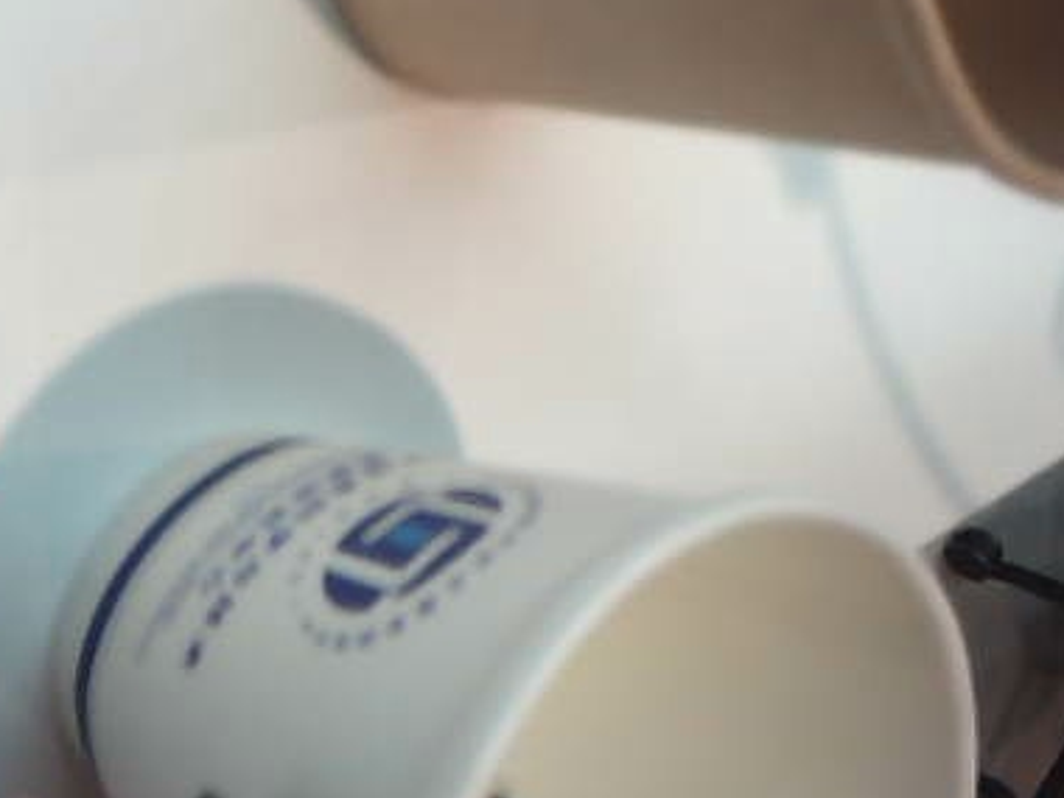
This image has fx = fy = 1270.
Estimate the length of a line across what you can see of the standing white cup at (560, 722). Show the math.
Actual size ≈ 10.2 cm
Edges: (65, 722), (972, 722)
Size in pixels = 972 - 65 = 907 px
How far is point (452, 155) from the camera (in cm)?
18.6
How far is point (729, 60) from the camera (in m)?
0.115
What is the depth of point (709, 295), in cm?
22.6
